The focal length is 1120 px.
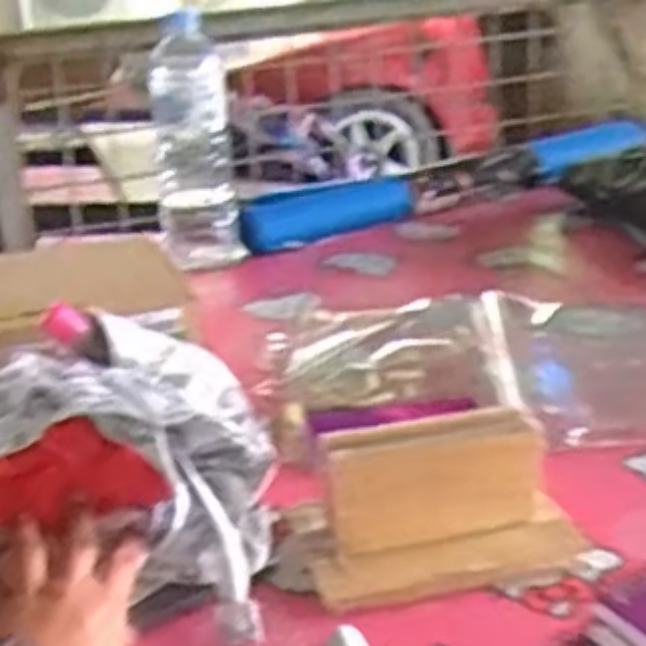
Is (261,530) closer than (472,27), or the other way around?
(261,530)

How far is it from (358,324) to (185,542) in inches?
15.88

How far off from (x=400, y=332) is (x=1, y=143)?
1.896 feet

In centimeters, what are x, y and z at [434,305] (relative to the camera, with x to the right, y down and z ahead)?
(10.1, -1.6, 103.5)

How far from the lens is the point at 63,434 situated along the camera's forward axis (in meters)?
0.623

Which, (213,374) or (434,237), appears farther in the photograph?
(434,237)

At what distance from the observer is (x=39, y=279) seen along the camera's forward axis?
3.586 feet

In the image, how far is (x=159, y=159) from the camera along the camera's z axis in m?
1.202

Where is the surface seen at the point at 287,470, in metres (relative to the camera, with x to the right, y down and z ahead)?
(-0.024, 0.101, 0.777)

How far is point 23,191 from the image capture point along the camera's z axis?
4.463ft

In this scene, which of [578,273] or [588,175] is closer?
[578,273]

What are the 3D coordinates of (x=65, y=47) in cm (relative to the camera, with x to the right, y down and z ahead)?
(-29.0, -31.0, 123.9)

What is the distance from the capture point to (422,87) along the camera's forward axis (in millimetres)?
1496

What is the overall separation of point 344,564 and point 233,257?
0.590 m

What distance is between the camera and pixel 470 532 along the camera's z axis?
67.2 cm

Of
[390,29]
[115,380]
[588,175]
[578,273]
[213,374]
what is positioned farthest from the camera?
[390,29]

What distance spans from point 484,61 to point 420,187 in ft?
0.996

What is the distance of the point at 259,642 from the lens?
607 mm

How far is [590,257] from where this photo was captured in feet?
3.889

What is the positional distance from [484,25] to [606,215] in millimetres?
365

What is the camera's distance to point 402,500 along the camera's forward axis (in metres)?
0.662

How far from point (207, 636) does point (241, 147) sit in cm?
83.5

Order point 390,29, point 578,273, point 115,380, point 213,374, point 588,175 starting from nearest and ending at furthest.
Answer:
point 115,380, point 213,374, point 578,273, point 588,175, point 390,29
